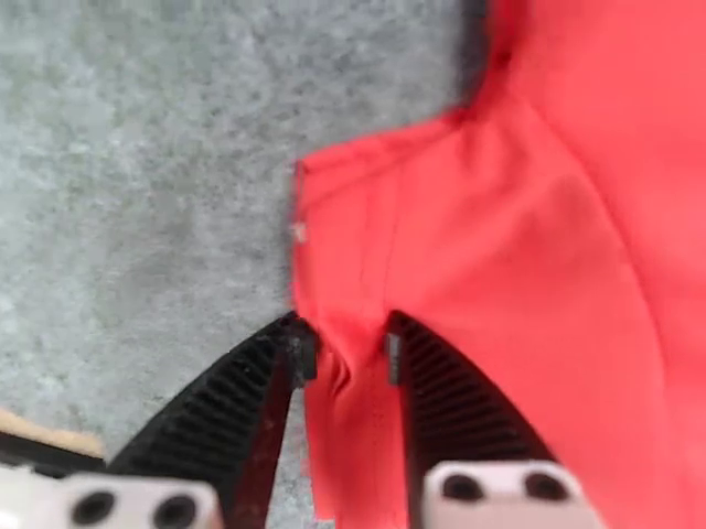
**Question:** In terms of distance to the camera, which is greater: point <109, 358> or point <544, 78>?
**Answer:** point <109, 358>

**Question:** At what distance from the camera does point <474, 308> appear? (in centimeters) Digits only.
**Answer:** 11.6

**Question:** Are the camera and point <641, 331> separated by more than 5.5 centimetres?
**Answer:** Yes

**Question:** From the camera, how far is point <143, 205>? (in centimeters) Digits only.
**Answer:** 10.6

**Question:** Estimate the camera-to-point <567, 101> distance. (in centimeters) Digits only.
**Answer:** 9.4

